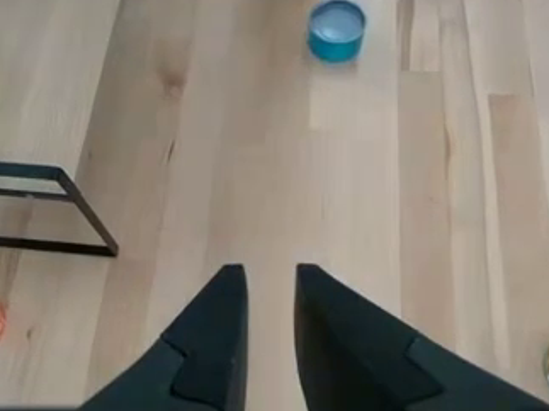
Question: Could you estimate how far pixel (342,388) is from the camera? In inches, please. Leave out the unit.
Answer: 3.0

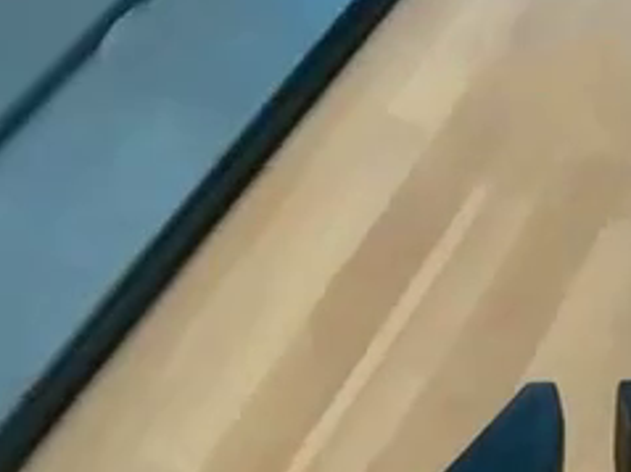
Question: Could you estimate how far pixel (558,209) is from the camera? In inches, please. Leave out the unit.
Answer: 21.6

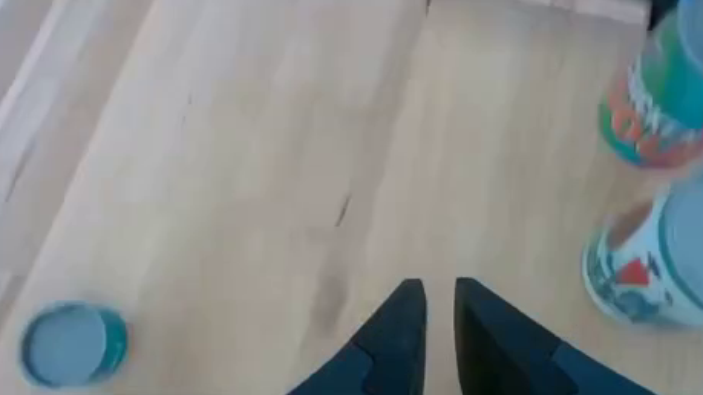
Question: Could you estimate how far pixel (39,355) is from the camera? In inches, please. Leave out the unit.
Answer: 15.0

